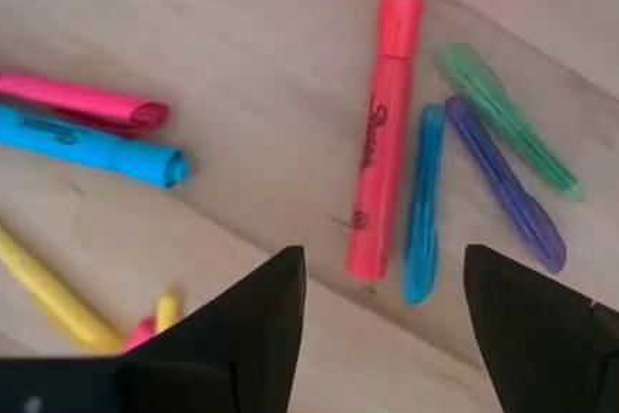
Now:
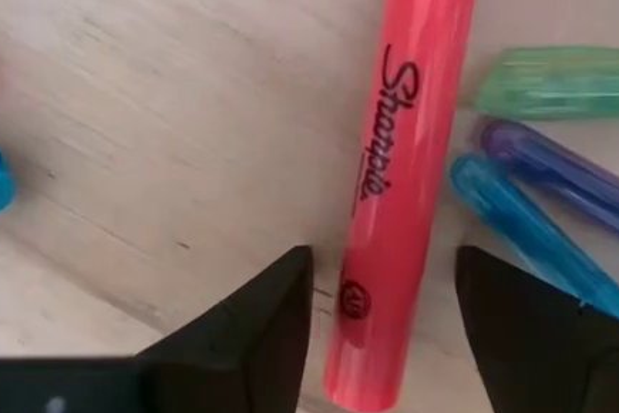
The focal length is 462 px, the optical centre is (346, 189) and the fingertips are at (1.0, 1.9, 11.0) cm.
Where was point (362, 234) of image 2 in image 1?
[363, 186]
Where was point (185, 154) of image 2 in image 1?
[272, 150]
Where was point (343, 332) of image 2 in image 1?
[356, 236]
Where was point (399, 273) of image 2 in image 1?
[382, 202]
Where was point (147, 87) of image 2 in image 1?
[254, 117]
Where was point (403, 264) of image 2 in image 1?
[384, 198]
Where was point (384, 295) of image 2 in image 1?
[375, 216]
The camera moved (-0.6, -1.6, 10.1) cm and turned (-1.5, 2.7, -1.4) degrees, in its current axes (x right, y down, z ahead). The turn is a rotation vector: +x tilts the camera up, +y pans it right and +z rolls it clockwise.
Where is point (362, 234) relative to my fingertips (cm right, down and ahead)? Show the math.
Match in image 1: (363, 186)
Lens distortion: small
Without the rotation = (363, 186) rotated by (1.5, -2.7, 1.4) degrees = (341, 174)
Parallax in y = 174 - 234 = -60 px
Pixels from centre = 174 - 189 = -15 px
Depth = (focal length * move down - pixels from centre * move ahead) / parallax = (462 * (-1.6) - (-15) * 10.1) / (-60) = (-739.2 - (-151.5)) / (-60) = -587.7 / (-60) = 9.8 cm
Right of the camera = (x - centre x) * depth / focal length = (362 - 346) * 9.8 / 462 = 0.3 cm
Down from the camera = (y - centre y) * depth / focal length = (234 - 189) * 9.8 / 462 = 1.0 cm
From the fingertips = (right, down, depth) - fingertips = (0.3, 1.0, 9.8) - (1.0, 1.9, 11.0) = (-0.7, -0.9, -1.2) cm
Between the fingers? maybe
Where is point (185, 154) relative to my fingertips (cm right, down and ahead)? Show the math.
Match in image 1: (272, 150)
Lens distortion: small
Without the rotation = (272, 150) rotated by (1.5, -2.7, 1.4) degrees = (250, 135)
Parallax in x = 250 - 185 = 65 px
Pixels from centre = 250 - 346 = -96 px
Depth = (focal length * move right - pixels from centre * move ahead) / parallax = (462 * (-0.6) - (-96) * 10.1) / 65 = (-277.2 - (-969.6)) / 65 = 692.4 / 65 = 10.7 cm
Right of the camera = (x - centre x) * depth / focal length = (185 - 346) * 10.7 / 462 = -3.7 cm
Down from the camera = (y - centre y) * depth / focal length = (154 - 189) * 10.7 / 462 = -0.8 cm
From the fingertips = (right, down, depth) - fingertips = (-3.7, -0.8, 10.7) - (1.0, 1.9, 11.0) = (-4.7, -2.7, -0.3) cm
Between the fingers? no
